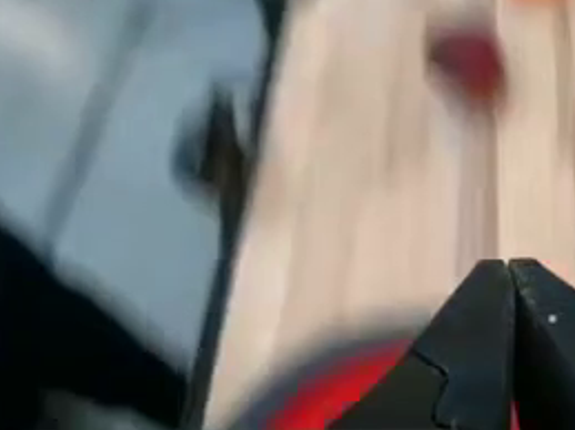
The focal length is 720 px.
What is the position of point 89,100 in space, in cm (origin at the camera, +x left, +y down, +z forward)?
(67.0, -40.5, 266.7)

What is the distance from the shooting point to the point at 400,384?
0.220ft

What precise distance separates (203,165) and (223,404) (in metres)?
0.15

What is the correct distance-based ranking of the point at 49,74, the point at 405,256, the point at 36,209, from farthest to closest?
the point at 49,74 → the point at 36,209 → the point at 405,256

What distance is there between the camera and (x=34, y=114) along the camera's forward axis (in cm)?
287.3

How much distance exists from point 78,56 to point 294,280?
266.0cm

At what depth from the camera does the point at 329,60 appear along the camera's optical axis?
0.52 metres

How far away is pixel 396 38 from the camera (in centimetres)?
48.9

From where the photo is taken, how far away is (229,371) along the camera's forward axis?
1.448ft

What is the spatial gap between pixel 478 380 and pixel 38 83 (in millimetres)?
3127

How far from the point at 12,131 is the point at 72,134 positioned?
406 mm

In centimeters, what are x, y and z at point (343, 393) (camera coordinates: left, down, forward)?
(-2.4, 7.4, 30.5)

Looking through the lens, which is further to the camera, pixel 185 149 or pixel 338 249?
pixel 185 149

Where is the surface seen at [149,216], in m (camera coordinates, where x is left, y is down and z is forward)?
(0.364, -0.001, 2.100)

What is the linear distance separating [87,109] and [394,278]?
2.40m

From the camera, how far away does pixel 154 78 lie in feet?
8.05

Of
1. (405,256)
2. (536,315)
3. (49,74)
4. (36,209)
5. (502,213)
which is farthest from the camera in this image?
(49,74)

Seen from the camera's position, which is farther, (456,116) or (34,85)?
(34,85)

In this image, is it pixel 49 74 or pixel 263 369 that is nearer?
pixel 263 369

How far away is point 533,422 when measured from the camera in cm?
8.3

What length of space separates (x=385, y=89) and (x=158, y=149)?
1816 millimetres

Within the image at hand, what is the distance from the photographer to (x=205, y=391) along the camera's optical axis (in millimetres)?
447

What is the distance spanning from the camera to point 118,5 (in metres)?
2.91
